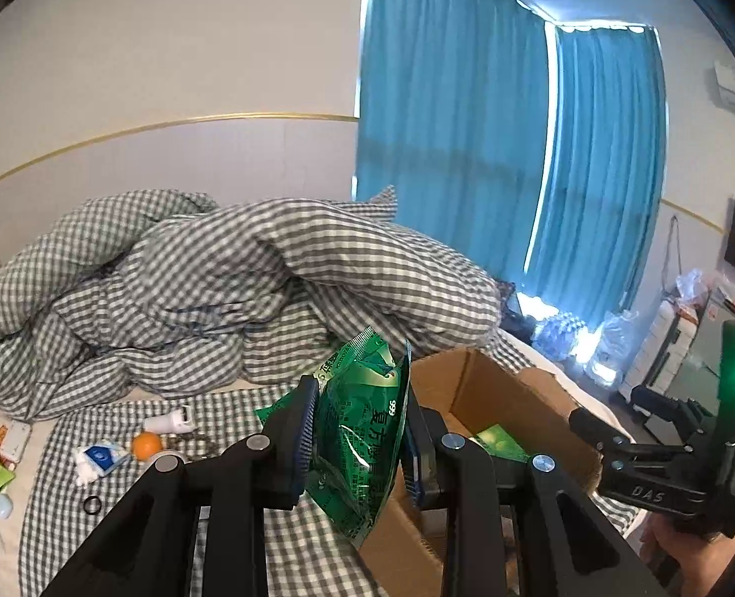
Q1. I'm trying to tell which is farther from the camera, the spot at x=366, y=129 or the spot at x=346, y=515. Reply in plain English.
A1. The spot at x=366, y=129, I'd say.

Q2. What's the camera's distance to the spot at x=287, y=317? Reply in plain English.
A2. Its depth is about 57 centimetres.

Q3. Depth reading at the spot at x=560, y=187? Reply in plain English.
A3. About 189 centimetres.

Q4. Tell me whether the spot at x=443, y=191 is closer to the camera than the spot at x=180, y=437. Yes or no?
A4. No

Q5. How far is the spot at x=502, y=254 from me, looking through this camera? Reply in plain English.
A5. The depth is 215 centimetres.

Q6. So how far is the spot at x=346, y=515 from the spot at x=560, y=187? Reply in plain English.
A6. About 251 centimetres.

